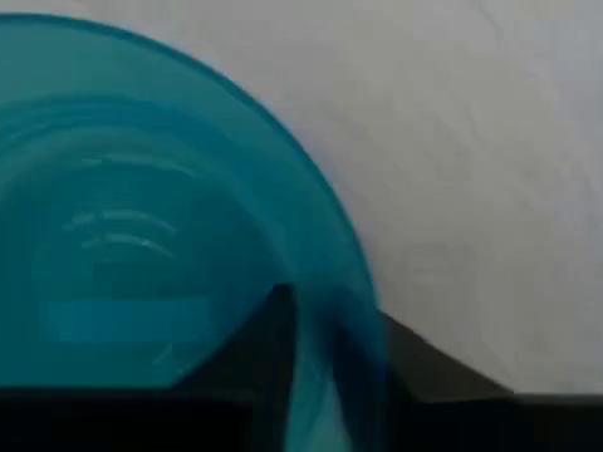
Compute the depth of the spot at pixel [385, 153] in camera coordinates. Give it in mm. Approximately 116 mm
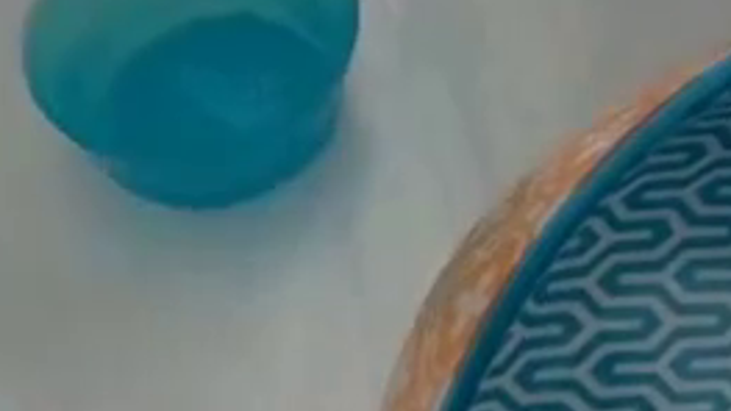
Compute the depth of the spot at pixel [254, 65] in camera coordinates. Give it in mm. Approximately 340 mm
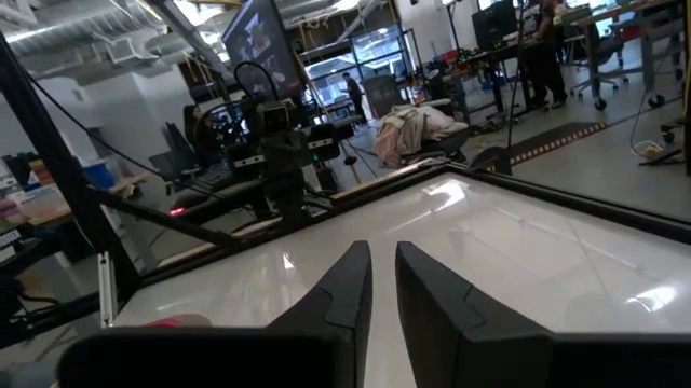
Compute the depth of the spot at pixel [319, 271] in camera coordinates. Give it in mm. Approximately 534 mm
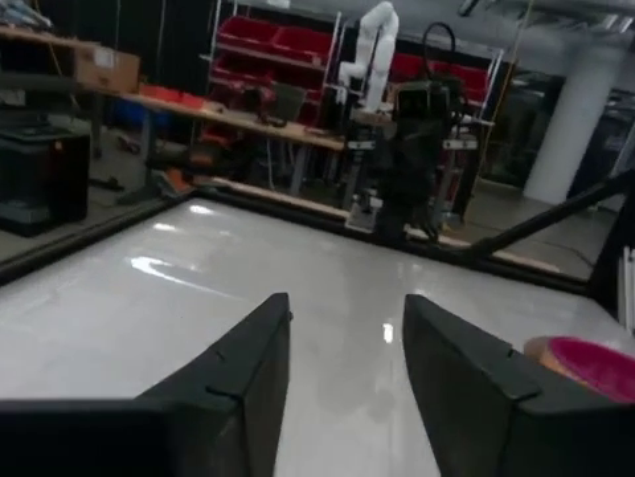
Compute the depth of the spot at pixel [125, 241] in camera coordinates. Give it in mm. Approximately 559 mm
